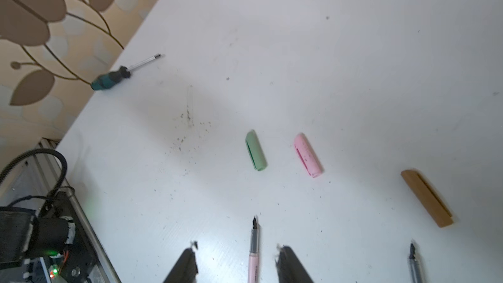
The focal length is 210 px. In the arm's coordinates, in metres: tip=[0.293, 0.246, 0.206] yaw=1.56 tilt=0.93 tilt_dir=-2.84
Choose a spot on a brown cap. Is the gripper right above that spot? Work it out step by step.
Brown cap: at (426, 197)
Going straight down, the gripper lands at: (293, 243)
Error right in the image: about 0.141 m
Error up in the image: about 0.043 m
Image right, in the arm's axes = (cos(yaw), sin(yaw)) = (cos(1.56), sin(1.56)) = (0.011, 1.000)
Image up, in the arm's axes = (-sin(yaw), cos(yaw)) = (-1.000, 0.011)
Move = error right * image right + error up * image up = 0.141 * (0.011, 1.000) + 0.043 * (-1.000, 0.011) = (-0.041, 0.141) m
Goal = tip + move = (0.293, 0.246) + (-0.041, 0.141) = (0.252, 0.387) m
Distance to move = sqrt((-0.041)^2 + 0.141^2) = 0.147 m
Lined up (within 0.02 m)? 0.147 >= 0.02, so no
